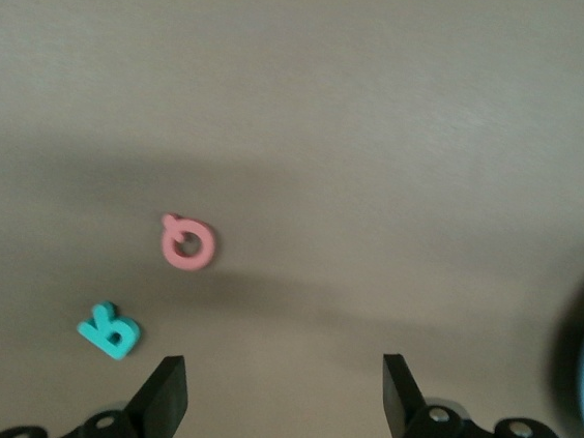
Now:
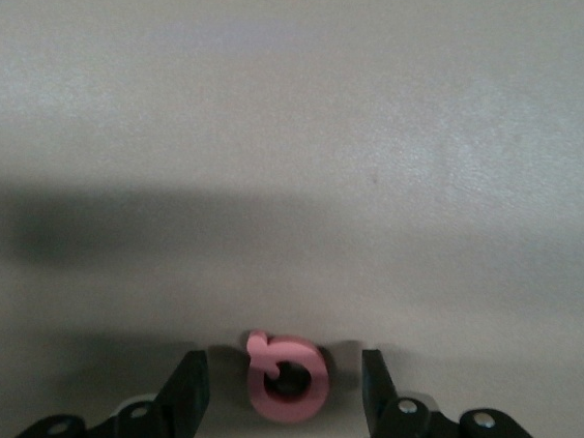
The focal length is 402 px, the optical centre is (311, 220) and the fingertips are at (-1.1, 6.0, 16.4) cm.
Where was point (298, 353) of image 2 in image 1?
[197, 229]
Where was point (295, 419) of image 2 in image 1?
[191, 267]
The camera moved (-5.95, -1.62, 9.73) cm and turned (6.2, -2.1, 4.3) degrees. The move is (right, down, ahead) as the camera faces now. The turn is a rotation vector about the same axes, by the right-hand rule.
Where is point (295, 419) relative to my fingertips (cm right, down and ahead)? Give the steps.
In image 1: (191, 267)
Lens distortion: small
Corrected for the turn = (191, 267) rotated by (-6.2, 2.1, -4.3) degrees = (210, 320)
Disparity in y = 320 - 419 = -99 px
Pixels from centre = 320 - 220 = 100 px
Depth = (focal length · move down - pixels from centre · move ahead) / disparity = (402 · (-1.62) - 100 · 9.73) / (-99) = (-651.24 - 973) / (-99) = -1624.24 / (-99) = 16.4 cm
Right of the camera = (x - centre x) · depth / focal length = (295 - 311) · 16.4 / 402 = -0.7 cm
Down from the camera = (y - centre y) · depth / focal length = (419 - 220) · 16.4 / 402 = 8.1 cm
Offset = (right, down, depth) - fingertips = (-0.7, 8.1, 16.4) - (-1.1, 6.0, 16.4) = (0.4, 2.1, 0.0) cm
Would closing now pinch that exact spot? no
